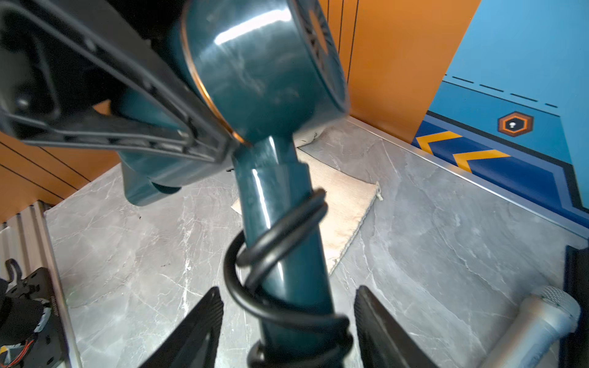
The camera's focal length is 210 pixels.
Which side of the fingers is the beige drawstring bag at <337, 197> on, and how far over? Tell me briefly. Roughly 103 millimetres right.
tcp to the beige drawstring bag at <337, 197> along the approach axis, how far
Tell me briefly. The beige drawstring bag at <337, 197> is 315 millimetres ahead.
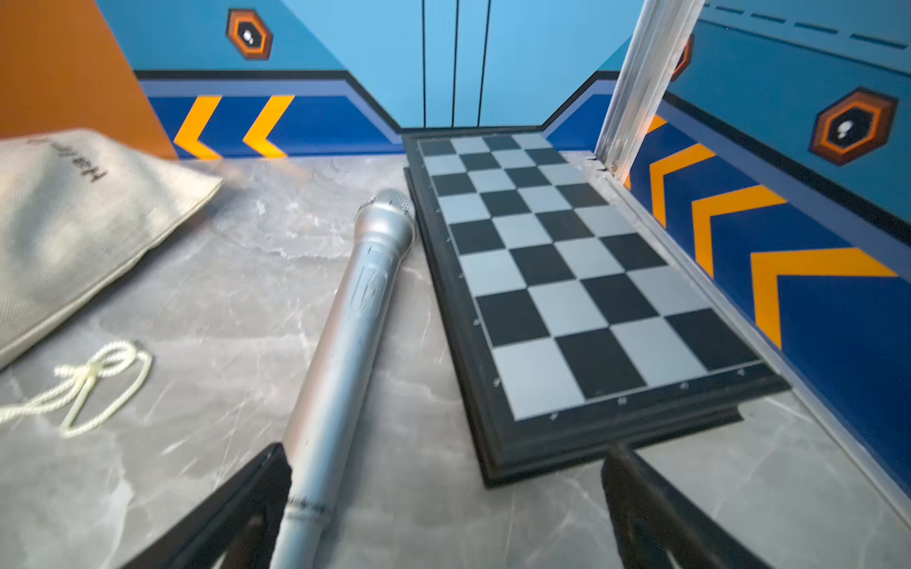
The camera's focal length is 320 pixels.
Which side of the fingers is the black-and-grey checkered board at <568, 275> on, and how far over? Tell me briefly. Roughly 79 millimetres right.
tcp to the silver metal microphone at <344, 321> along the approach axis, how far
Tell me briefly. The silver metal microphone at <344, 321> is 93 millimetres ahead.
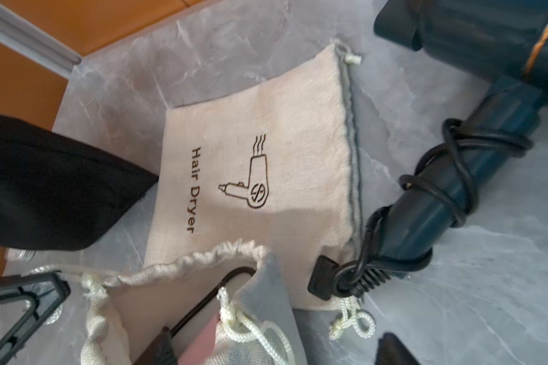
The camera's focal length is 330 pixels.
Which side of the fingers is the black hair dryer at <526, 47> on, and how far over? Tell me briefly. Roughly 140 millimetres right.
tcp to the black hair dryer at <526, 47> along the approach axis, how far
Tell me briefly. The black hair dryer at <526, 47> is 131 millimetres ahead.
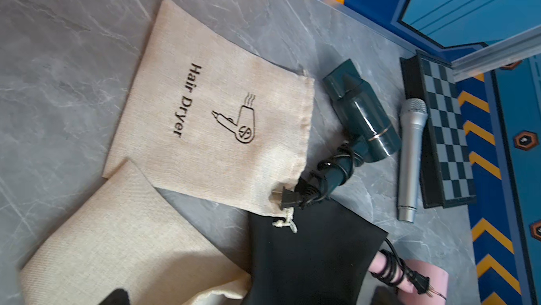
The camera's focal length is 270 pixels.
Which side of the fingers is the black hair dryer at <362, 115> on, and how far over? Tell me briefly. Roughly 175 millimetres right.
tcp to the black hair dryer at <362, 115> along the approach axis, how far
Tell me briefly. The black hair dryer at <362, 115> is 340 millimetres ahead.
